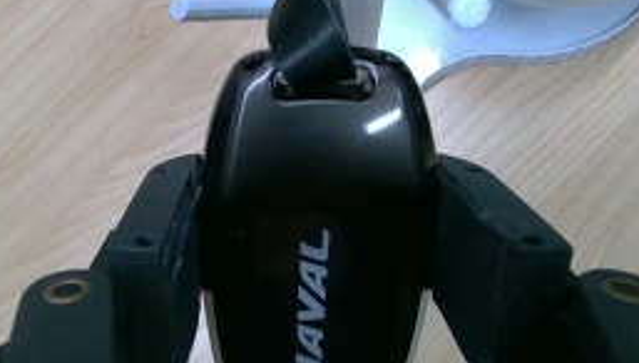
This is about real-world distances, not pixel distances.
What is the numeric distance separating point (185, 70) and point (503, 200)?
26.3 cm

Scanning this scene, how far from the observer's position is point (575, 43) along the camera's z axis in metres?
0.30

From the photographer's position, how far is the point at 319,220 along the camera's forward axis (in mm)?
91

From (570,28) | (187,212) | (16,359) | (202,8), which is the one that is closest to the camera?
(16,359)

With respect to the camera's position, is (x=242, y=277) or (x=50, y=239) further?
(x=50, y=239)

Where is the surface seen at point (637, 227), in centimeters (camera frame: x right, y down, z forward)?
(16.1, 2.3, 29.6)

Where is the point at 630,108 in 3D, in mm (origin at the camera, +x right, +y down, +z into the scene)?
(164, -40, 306)

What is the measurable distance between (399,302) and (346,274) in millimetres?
11

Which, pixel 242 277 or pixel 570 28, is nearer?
pixel 242 277

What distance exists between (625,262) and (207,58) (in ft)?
0.82

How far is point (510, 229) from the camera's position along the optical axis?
0.256 feet

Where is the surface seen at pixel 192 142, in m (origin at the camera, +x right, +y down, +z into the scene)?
(-0.075, -0.023, 0.309)

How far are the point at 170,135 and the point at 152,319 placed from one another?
251 millimetres

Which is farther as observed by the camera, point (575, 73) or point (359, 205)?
point (575, 73)

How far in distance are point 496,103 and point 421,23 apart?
0.06 m

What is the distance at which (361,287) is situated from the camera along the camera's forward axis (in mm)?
94

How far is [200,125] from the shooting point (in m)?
0.31

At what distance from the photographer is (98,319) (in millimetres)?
61

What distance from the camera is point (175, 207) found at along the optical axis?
8.3 centimetres

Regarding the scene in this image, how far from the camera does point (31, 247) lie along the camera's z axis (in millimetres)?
301

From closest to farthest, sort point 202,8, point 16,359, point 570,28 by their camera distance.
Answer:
point 16,359, point 202,8, point 570,28

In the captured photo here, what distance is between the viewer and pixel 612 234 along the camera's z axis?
295 mm

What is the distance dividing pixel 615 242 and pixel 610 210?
0.02 metres
